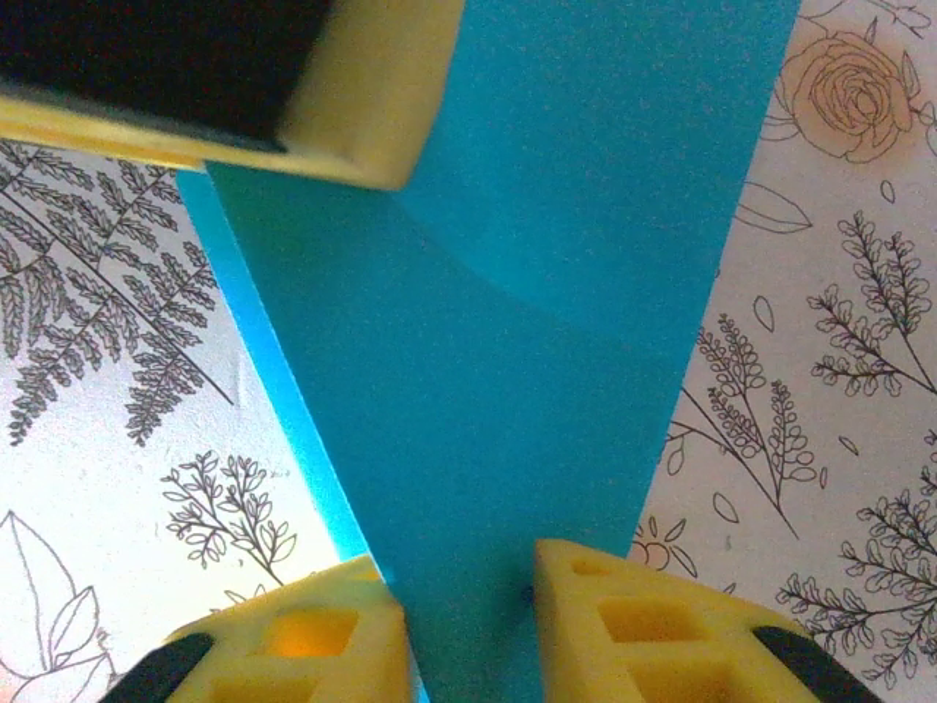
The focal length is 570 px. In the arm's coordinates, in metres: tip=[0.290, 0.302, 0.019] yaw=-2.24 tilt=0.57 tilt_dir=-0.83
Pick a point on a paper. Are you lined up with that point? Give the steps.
Paper: at (795, 486)
Going straight down, the gripper lands at: (480, 568)
Error right in the image ≈ 0.059 m
Error up in the image ≈ 0.011 m
Image right, in the arm's axes = (cos(yaw), sin(yaw)) = (cos(-2.24), sin(-2.24)) = (-0.620, -0.784)
Image up, in the arm's axes = (-sin(yaw), cos(yaw)) = (0.784, -0.620)
Move = error right × image right + error up × image up = 0.059 × (-0.620, -0.784) + 0.011 × (0.784, -0.620) = (-0.028, -0.053) m
New position = tip + move = (0.290, 0.302) + (-0.028, -0.053) = (0.262, 0.249) m
Distance to move = √((-0.028)² + (-0.053)²) = 0.060 m
Lined up (within 0.02 m)? 0.060 ≥ 0.02, so no
